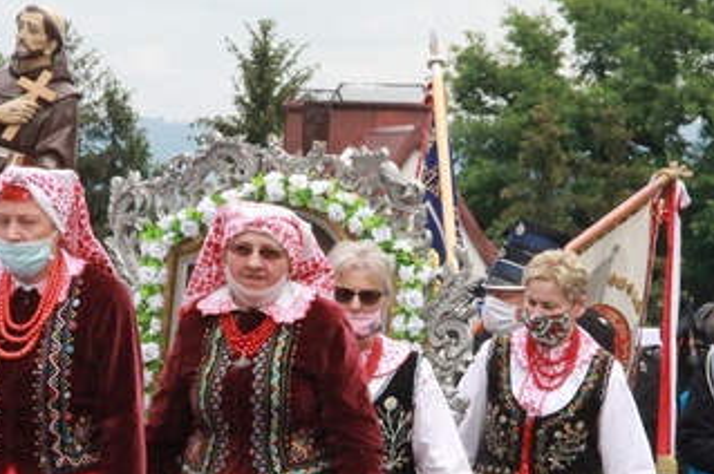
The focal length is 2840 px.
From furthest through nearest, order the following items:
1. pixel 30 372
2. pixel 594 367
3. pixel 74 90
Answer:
1. pixel 74 90
2. pixel 594 367
3. pixel 30 372

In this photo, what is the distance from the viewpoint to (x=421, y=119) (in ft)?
77.6

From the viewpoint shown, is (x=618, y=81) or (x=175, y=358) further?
(x=618, y=81)

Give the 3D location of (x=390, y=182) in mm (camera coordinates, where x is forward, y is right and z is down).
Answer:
(11062, 130, -213)

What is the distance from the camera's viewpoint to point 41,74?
11.6m

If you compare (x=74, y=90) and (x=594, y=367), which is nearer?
(x=594, y=367)

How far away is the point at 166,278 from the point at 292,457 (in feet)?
7.68

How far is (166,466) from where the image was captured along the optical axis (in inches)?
343

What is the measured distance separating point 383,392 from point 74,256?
5.00ft

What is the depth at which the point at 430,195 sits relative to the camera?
1531 centimetres

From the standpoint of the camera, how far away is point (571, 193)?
5951cm

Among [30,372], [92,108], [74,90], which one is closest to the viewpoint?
[30,372]

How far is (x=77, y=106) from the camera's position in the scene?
460 inches

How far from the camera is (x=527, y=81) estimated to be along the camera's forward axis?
62.8 meters

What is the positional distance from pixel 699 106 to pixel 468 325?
49469mm

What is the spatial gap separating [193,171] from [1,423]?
3.26 metres

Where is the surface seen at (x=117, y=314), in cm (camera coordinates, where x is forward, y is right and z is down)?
(791, -67, 22)

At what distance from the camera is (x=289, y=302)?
8.60m

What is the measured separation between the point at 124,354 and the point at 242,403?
2.52ft

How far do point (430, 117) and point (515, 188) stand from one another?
1640 inches

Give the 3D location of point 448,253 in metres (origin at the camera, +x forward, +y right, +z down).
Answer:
(12.61, 0.41, 0.07)

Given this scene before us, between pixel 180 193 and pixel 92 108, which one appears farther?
pixel 92 108

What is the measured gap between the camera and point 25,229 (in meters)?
7.99
